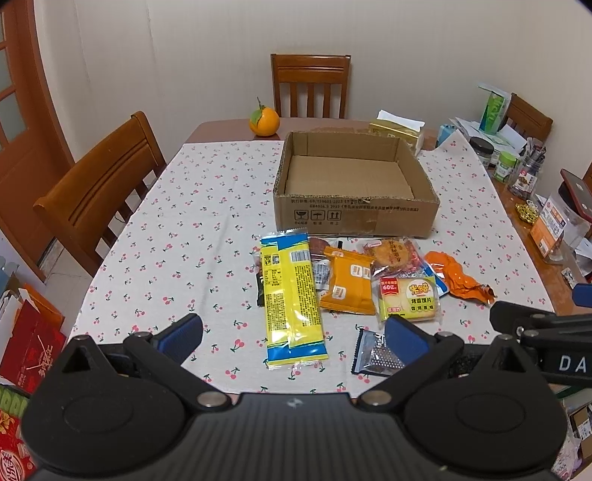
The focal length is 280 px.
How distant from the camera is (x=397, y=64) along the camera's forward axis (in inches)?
45.61

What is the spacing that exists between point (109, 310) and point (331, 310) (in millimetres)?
319

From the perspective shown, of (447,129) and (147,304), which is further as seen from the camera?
(447,129)

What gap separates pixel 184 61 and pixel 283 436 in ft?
5.296

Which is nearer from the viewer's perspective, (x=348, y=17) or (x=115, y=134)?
(x=115, y=134)

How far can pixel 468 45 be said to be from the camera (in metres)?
0.993

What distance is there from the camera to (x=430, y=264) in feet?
1.249

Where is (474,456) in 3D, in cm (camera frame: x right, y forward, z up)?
(3.5, 3.3, -4.1)

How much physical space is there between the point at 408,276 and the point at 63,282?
6.037 feet

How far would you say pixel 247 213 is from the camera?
48.0 cm

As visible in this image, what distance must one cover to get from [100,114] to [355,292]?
6.247ft

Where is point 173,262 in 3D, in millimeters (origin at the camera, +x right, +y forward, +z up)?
(-188, 401, -33)

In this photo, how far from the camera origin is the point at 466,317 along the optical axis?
0.324 m

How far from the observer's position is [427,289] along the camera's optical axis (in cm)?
33.0

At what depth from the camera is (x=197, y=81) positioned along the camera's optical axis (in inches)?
49.81

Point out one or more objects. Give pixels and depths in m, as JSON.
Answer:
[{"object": "yellow-green bread-slice packet", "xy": [410, 300], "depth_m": 0.324}, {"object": "orange fruit", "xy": [265, 122], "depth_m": 0.665}, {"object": "crumpled orange wrapper", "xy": [457, 278], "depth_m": 0.347}, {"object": "empty cardboard box", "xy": [355, 220], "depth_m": 0.410}, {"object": "small silver packet", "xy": [376, 358], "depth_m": 0.284}, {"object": "orange packet", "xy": [348, 285], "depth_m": 0.327}]

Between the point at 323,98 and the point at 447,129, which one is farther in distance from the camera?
the point at 323,98

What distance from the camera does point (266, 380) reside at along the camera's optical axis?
0.920 ft
